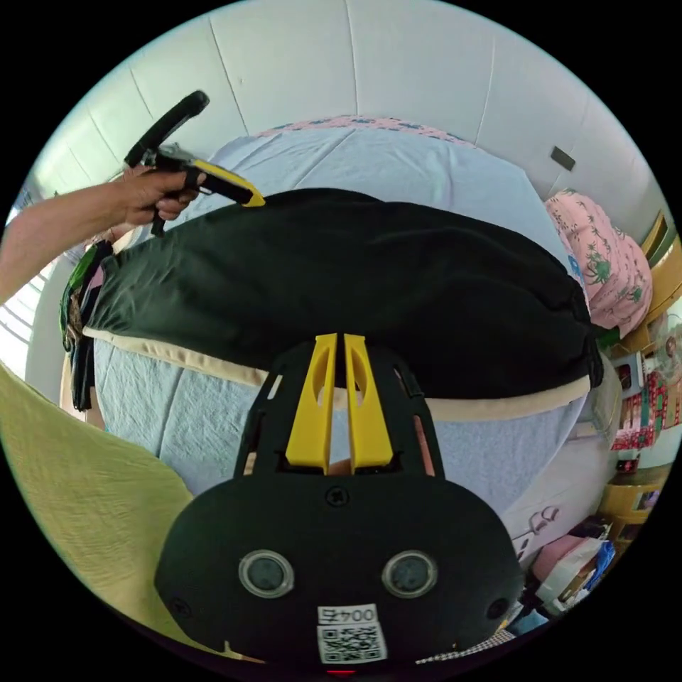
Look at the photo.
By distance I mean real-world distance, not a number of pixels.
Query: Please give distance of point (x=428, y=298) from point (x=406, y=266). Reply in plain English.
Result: My estimate is 0.039 meters.
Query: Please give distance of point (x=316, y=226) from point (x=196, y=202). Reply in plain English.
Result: My estimate is 0.373 meters.
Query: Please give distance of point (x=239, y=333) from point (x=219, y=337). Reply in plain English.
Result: My estimate is 0.026 meters.
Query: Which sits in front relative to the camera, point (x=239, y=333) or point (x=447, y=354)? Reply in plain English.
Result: Going with point (x=447, y=354).
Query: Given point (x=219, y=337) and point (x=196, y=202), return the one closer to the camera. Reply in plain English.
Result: Point (x=219, y=337) sits closer.
